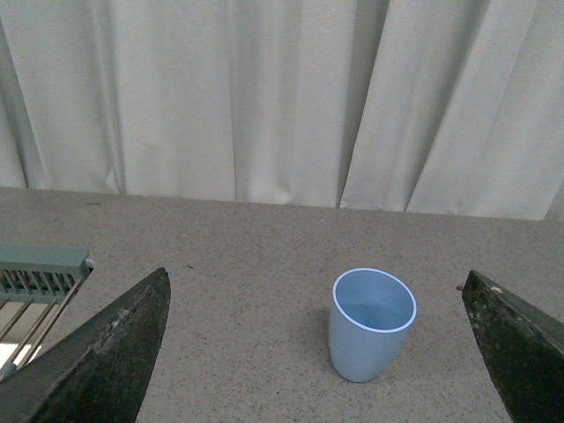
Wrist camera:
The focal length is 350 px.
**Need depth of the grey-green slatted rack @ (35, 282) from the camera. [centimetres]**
Close to 46.6 cm.

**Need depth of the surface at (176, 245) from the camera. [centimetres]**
Close to 53.5 cm.

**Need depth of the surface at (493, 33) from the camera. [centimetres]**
Close to 49.0 cm.

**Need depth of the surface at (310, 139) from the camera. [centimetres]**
Close to 59.6 cm.

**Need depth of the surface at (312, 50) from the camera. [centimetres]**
Close to 51.8 cm.

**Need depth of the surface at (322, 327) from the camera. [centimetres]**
Close to 42.6 cm.

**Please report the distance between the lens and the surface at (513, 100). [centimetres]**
Around 54.9 cm.

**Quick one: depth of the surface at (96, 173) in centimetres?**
Looks like 65.0 cm.

